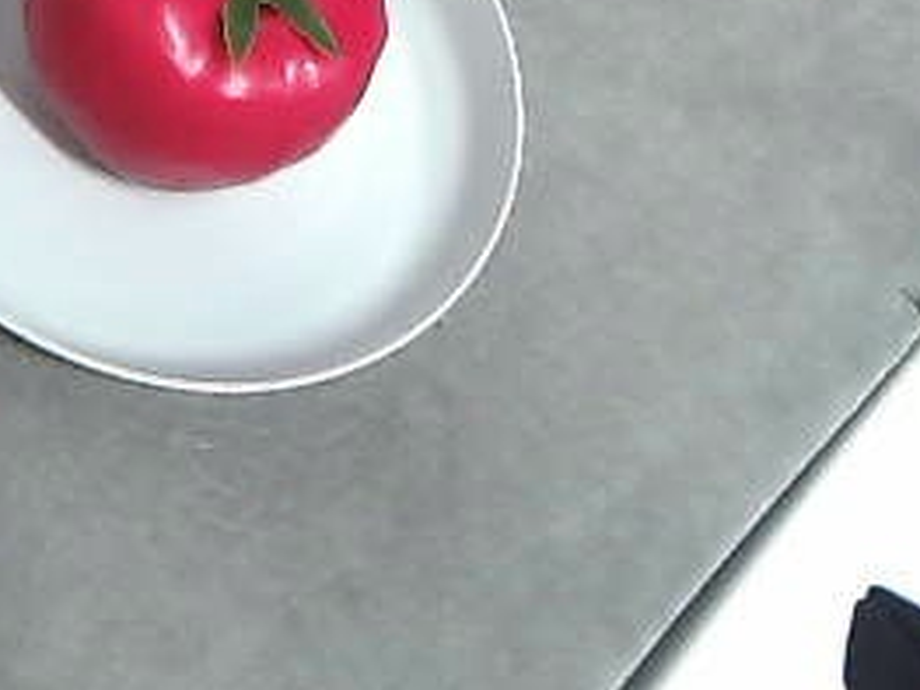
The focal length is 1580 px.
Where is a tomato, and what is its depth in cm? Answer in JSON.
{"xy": [208, 26], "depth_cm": 34.8}
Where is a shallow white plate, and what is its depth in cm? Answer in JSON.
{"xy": [285, 281], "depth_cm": 39.5}
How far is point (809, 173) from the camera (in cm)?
47.9
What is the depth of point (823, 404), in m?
0.45
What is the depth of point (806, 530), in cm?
42.6
